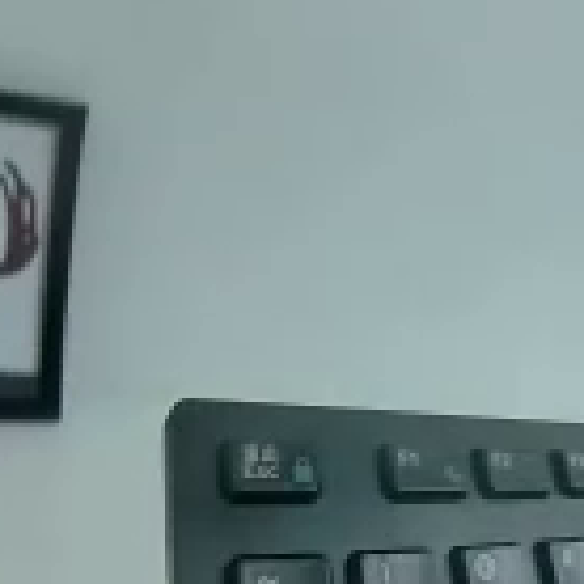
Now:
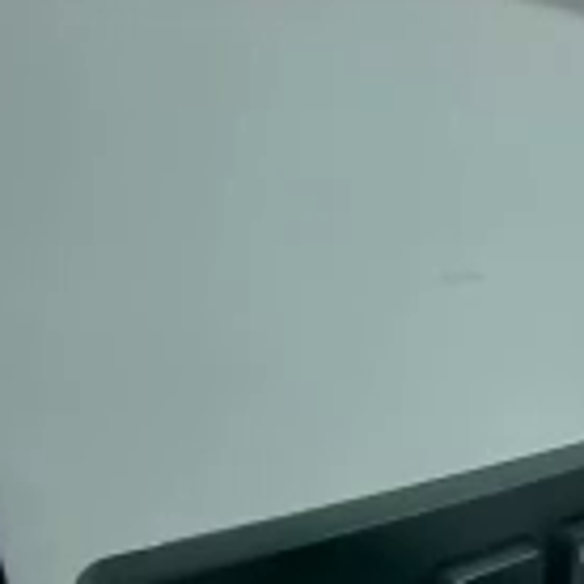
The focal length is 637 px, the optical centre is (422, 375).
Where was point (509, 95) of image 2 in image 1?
out of view
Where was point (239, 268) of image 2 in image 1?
[404, 33]
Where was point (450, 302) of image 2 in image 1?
[583, 157]
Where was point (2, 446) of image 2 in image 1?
[113, 112]
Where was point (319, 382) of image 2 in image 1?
[437, 176]
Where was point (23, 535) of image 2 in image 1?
[104, 208]
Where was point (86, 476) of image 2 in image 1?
[186, 170]
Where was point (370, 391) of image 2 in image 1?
[479, 206]
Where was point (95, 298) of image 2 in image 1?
[260, 2]
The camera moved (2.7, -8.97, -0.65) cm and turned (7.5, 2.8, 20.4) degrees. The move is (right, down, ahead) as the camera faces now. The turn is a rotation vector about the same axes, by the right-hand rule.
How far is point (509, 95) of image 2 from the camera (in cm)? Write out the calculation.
Match in image 1: out of view, so can't triangulate
Estimated depth: about 60.5 cm
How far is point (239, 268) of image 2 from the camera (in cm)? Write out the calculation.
Match in image 1: (404, 33)
Lens distortion: too large to triangulate
Estimated depth: about 47.1 cm
